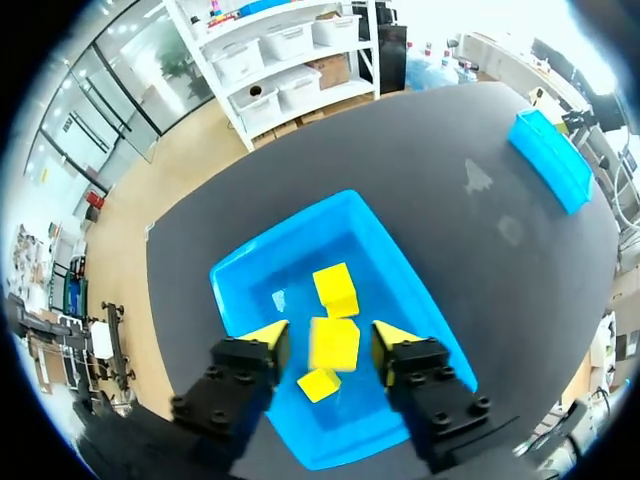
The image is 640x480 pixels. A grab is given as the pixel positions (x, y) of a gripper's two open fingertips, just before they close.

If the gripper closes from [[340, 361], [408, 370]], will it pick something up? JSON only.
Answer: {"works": false, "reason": "finger_hits_object"}

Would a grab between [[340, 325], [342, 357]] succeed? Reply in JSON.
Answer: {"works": false, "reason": "too_narrow"}

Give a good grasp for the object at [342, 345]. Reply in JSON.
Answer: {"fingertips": [[305, 338], [374, 342]]}

